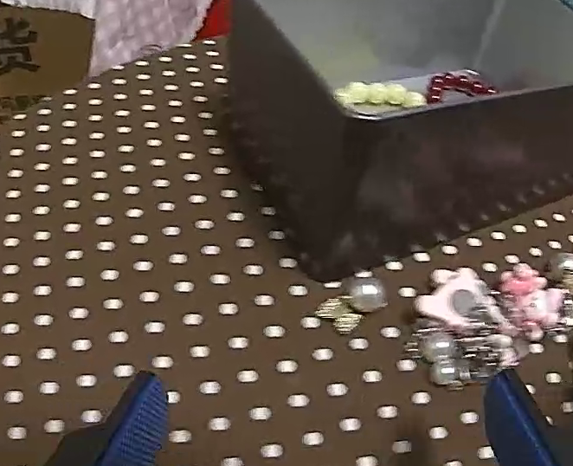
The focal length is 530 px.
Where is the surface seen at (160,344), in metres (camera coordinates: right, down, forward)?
(-0.039, 0.034, 0.158)

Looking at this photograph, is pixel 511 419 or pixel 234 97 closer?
pixel 511 419

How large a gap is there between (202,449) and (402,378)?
0.064m

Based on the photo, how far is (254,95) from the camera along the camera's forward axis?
18.0 centimetres

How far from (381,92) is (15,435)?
0.205 metres

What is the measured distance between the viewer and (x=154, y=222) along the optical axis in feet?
0.616

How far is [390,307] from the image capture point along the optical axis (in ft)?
0.572

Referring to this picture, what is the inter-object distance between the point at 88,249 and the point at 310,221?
0.256ft

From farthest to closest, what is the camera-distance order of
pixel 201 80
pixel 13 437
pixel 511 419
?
pixel 201 80 > pixel 13 437 > pixel 511 419

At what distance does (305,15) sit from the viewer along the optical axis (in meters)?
0.205

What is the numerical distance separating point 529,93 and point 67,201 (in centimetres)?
16.4

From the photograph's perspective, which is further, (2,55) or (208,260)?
(2,55)

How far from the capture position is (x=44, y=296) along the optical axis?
16.4 cm

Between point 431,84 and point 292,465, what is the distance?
18.9cm

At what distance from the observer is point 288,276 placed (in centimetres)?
17.8

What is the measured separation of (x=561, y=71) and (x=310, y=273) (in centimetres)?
15.0

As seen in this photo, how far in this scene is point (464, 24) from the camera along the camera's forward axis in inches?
9.43

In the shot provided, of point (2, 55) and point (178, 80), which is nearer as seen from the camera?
point (178, 80)

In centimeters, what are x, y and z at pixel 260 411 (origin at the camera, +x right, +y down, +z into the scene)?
(-0.8, 5.1, 14.8)

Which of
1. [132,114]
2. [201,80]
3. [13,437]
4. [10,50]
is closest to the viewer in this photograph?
[13,437]

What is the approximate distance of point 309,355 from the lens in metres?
0.160

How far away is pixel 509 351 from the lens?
0.524 ft

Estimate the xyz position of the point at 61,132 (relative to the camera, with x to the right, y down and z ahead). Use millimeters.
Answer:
(-98, -43, 214)
